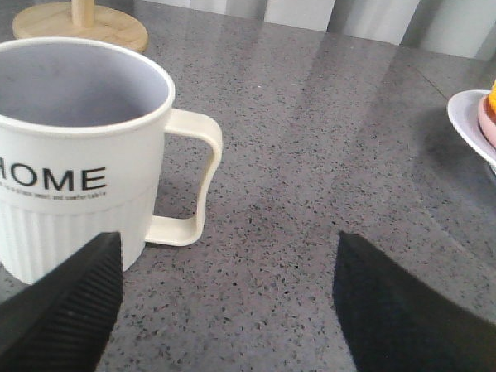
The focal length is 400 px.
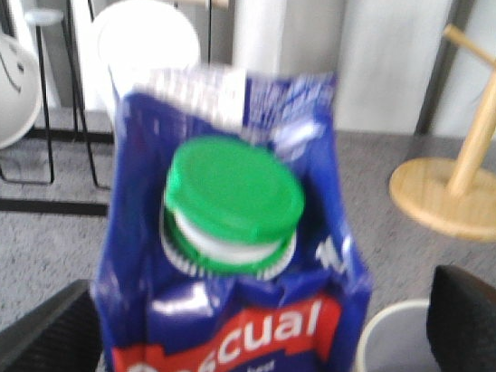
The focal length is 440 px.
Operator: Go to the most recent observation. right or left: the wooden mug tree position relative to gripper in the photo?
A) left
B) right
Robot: B
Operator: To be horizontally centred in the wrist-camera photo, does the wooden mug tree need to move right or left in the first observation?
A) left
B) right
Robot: B
